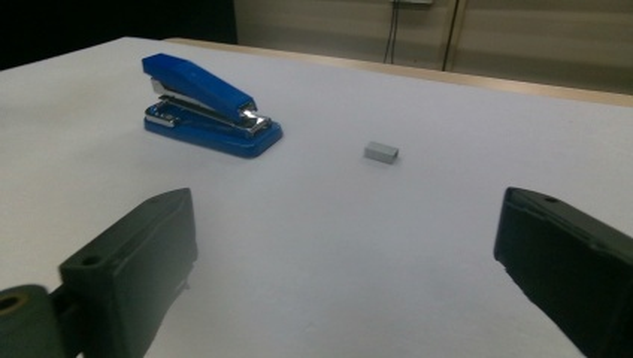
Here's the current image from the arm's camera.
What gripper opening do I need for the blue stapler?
around 0.058 m

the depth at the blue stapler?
around 0.276 m

